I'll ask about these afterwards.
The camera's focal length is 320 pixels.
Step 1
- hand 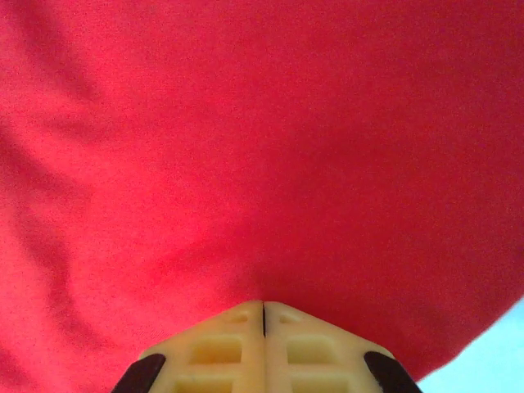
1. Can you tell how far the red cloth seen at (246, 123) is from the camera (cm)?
8.4 centimetres
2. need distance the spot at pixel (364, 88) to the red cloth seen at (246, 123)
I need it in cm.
3.0 centimetres
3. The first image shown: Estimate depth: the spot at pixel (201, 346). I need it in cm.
7.0 centimetres
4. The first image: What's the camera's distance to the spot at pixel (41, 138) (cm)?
9.4 centimetres
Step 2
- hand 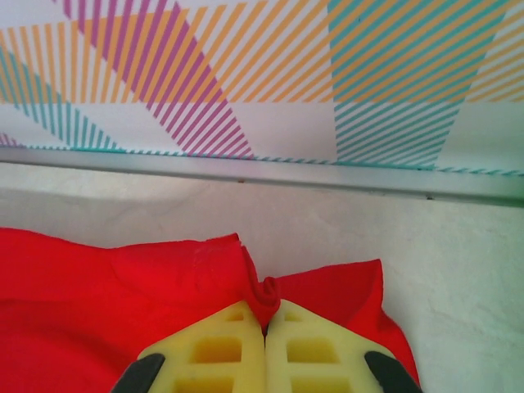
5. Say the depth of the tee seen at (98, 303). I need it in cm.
30.0 centimetres
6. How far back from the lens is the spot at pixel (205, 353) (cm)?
7.2 centimetres
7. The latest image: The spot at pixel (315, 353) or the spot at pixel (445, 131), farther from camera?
The spot at pixel (445, 131)
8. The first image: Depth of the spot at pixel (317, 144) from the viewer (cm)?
8.2 centimetres
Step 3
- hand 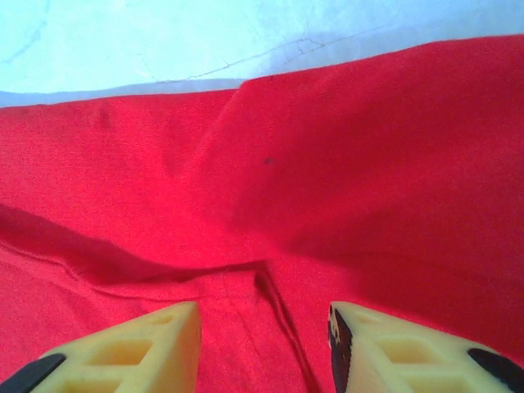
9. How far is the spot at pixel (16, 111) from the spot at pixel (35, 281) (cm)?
10.5 centimetres
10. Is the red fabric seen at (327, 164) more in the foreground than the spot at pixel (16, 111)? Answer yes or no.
Yes
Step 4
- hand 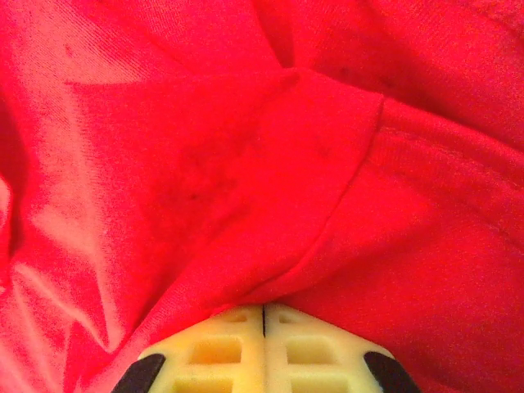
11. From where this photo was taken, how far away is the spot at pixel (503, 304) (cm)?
7.1 centimetres
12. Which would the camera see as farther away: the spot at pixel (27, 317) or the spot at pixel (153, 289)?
The spot at pixel (27, 317)
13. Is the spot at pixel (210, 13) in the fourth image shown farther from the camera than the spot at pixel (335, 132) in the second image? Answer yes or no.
No
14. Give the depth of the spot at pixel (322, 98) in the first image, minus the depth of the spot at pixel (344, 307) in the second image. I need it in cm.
-17.1 centimetres
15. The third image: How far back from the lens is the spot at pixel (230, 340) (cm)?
13.4 centimetres
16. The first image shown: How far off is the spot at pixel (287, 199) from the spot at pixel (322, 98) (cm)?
2.8 centimetres
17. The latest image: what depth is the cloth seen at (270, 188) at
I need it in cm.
8.3 centimetres
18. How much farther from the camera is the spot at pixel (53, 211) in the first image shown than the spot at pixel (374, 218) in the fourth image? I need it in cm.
2.8 centimetres
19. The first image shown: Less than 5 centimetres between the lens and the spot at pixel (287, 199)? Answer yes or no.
No
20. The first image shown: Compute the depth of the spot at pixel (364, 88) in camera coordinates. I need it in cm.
7.4 centimetres
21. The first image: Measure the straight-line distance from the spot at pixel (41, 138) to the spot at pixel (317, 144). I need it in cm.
8.0 centimetres
